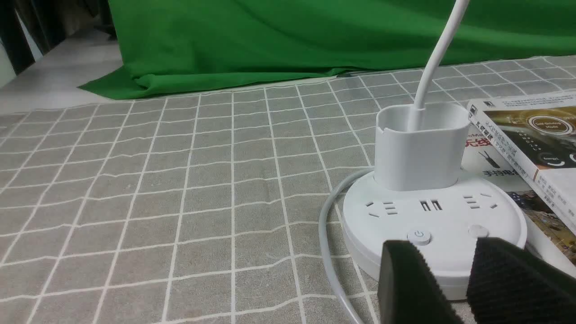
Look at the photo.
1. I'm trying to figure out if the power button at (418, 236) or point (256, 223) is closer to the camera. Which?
The power button at (418, 236), I think.
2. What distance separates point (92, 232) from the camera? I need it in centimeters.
Estimated at 37.2 centimeters.
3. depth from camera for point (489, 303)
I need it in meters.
0.105 meters from the camera.
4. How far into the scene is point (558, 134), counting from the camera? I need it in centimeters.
It's about 36.8 centimeters away.
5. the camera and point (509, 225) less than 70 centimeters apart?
yes
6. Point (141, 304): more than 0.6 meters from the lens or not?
no
